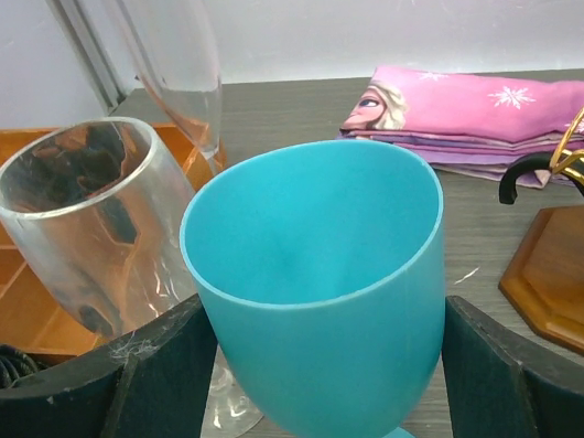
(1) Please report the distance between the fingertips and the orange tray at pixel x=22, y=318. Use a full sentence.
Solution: The orange tray at pixel x=22, y=318 is located 0.271 m from the end effector's fingertips.
